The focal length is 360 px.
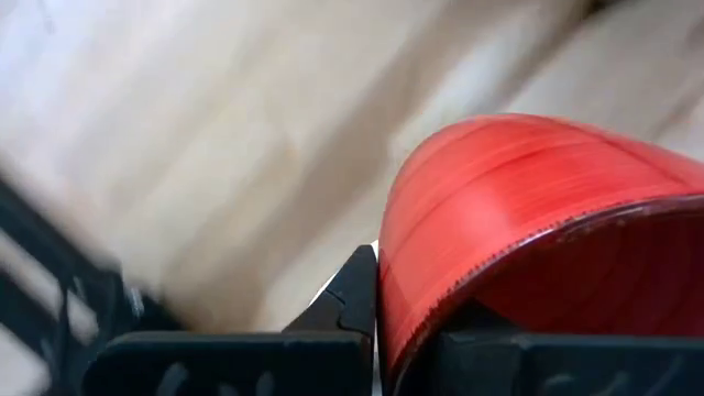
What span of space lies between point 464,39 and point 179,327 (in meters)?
0.293

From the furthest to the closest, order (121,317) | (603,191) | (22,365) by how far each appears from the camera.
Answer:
(22,365) > (121,317) > (603,191)

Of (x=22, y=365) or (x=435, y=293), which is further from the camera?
(x=22, y=365)

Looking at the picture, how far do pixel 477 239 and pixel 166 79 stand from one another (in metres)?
0.267

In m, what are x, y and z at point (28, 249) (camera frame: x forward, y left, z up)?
(0.269, 0.249, -0.037)

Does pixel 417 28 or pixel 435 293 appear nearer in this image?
pixel 435 293

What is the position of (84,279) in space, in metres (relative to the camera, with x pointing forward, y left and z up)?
(0.272, 0.208, -0.061)

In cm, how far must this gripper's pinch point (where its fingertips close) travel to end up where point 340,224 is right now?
15.8

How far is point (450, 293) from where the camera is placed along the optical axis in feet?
0.198

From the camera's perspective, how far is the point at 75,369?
0.278m

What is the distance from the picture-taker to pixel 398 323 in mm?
68

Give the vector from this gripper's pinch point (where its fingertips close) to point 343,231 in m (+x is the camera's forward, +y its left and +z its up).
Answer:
(0.157, 0.018, -0.004)

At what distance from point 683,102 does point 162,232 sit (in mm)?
394

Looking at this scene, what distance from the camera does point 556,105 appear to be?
0.255 metres

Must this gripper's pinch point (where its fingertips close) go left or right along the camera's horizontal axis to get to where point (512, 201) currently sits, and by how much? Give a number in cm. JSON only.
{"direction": "right", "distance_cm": 2.0}

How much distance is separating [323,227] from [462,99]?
0.449 feet

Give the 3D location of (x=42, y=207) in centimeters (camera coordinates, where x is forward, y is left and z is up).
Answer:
(26.8, 23.8, -0.5)

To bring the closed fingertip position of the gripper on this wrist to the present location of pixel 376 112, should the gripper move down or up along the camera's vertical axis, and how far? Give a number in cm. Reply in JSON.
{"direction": "up", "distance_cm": 8.3}

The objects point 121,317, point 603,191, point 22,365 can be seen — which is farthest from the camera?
point 22,365

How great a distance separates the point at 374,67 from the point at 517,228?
0.217 m

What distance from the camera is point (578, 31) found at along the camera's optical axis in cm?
24.9

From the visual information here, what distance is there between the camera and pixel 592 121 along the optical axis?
10.06 inches

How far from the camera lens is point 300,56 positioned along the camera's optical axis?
0.834 ft

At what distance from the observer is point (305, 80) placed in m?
0.256

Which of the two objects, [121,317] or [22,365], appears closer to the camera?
[121,317]

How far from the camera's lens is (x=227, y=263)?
270 mm

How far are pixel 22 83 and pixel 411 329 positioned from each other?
1.108 ft
